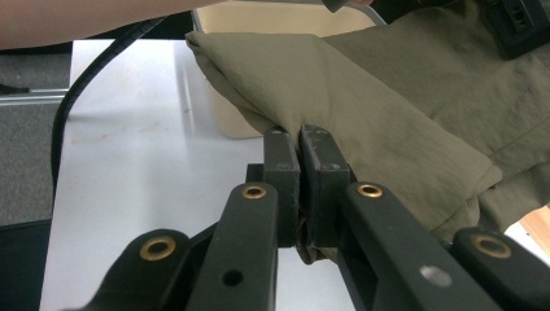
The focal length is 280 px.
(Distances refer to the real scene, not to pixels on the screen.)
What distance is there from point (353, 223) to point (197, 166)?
263 millimetres

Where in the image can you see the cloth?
(362, 110)

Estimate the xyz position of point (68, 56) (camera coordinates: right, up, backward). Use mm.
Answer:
(-947, 455, -1283)

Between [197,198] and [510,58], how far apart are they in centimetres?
28.1

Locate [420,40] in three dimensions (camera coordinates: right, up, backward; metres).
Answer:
(0.109, 0.085, -0.208)

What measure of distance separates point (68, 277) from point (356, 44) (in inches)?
11.39

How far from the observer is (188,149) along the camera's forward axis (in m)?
0.321

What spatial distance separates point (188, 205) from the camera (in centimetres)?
28.2

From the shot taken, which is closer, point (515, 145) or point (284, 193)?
point (284, 193)

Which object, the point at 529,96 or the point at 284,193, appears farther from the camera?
the point at 529,96

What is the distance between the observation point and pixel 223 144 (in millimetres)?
335

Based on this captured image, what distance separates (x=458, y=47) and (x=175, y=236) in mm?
231

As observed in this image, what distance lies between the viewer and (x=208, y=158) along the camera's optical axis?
319 mm

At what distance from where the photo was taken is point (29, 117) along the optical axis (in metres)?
1.073

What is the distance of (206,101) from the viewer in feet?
1.216

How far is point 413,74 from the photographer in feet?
0.656

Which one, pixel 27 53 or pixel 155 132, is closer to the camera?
pixel 155 132

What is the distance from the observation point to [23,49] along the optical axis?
3.623 ft
